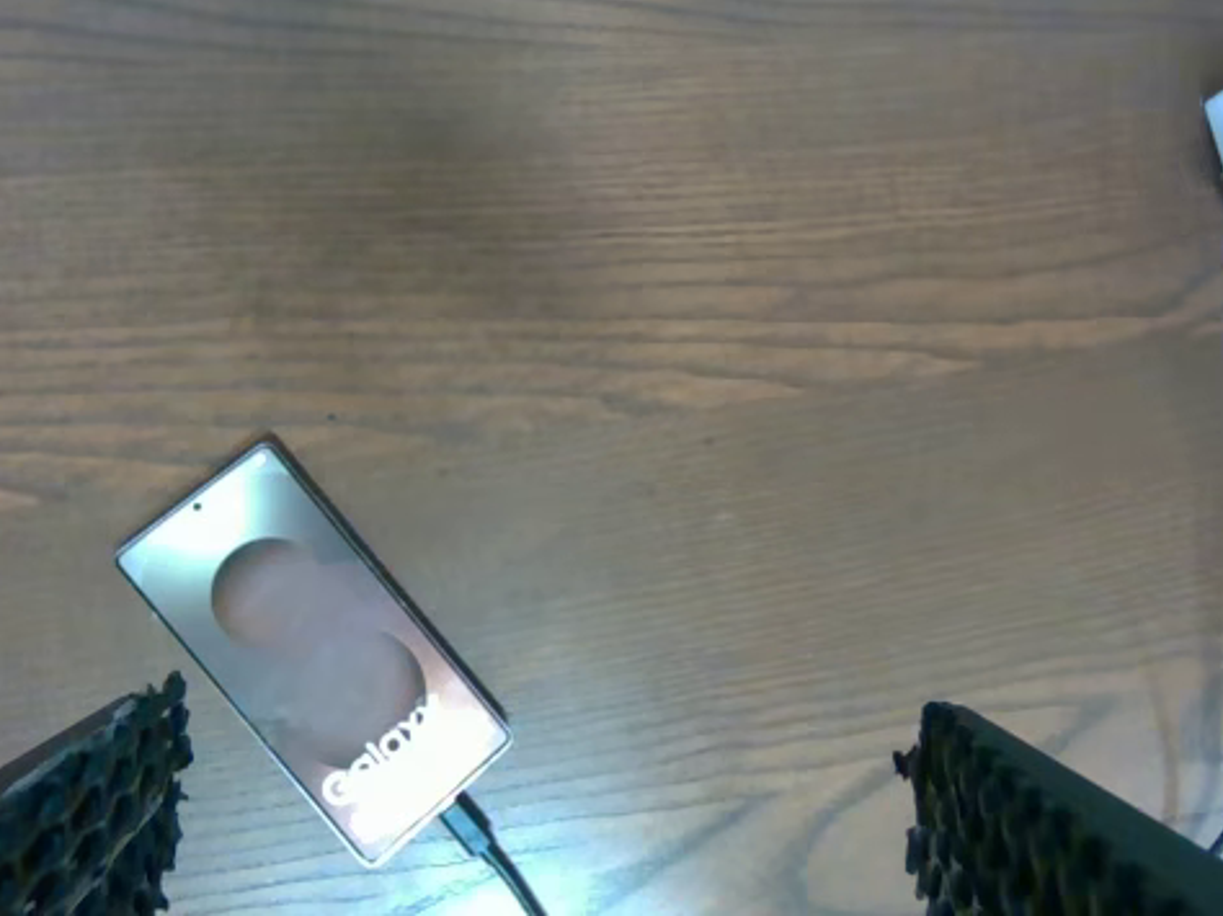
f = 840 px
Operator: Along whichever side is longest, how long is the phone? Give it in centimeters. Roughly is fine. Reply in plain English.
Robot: Roughly 16 centimeters at its longest.
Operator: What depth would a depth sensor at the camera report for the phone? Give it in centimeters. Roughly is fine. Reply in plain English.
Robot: Maybe 34 centimeters.
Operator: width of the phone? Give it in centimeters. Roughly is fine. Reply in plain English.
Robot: Approximately 8 centimeters.
